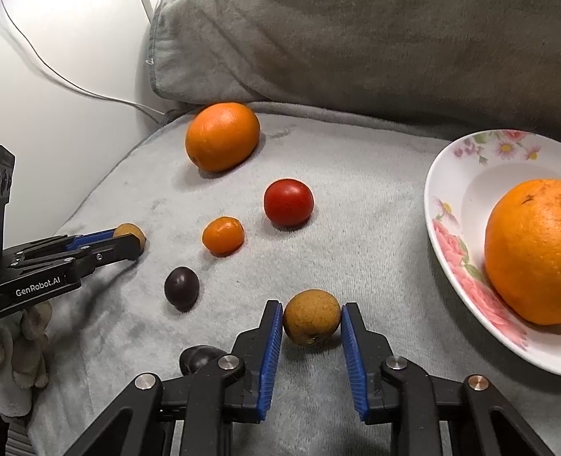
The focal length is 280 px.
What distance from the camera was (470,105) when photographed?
165mm

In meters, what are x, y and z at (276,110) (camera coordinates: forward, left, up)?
(0.314, 0.008, 0.142)

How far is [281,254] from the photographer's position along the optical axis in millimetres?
171

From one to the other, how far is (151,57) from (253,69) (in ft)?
0.57

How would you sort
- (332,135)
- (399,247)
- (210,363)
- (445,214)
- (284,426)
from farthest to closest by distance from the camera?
1. (332,135)
2. (399,247)
3. (445,214)
4. (284,426)
5. (210,363)

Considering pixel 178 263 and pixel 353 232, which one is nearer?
pixel 353 232

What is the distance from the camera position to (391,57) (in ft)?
0.59

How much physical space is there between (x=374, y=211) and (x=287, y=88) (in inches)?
7.84

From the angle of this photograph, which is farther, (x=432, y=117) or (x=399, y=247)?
(x=432, y=117)

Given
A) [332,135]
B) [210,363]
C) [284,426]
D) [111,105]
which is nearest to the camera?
[210,363]

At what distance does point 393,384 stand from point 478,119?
214 mm

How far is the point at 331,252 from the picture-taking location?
0.16 metres

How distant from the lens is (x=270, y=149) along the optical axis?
257mm

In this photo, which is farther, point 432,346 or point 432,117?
point 432,117

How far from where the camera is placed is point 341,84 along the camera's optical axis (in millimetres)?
236

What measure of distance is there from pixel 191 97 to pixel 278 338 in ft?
1.20

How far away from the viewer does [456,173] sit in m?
0.14

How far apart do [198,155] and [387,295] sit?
19.4cm

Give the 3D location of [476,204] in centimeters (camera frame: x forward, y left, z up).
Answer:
(13.8, -11.9, 1.6)

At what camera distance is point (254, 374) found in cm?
7.5

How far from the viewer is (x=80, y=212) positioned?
0.32 meters

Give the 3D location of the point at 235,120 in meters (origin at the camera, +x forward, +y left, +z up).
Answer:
(0.233, 0.042, 0.096)

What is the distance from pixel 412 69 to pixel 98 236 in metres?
0.30
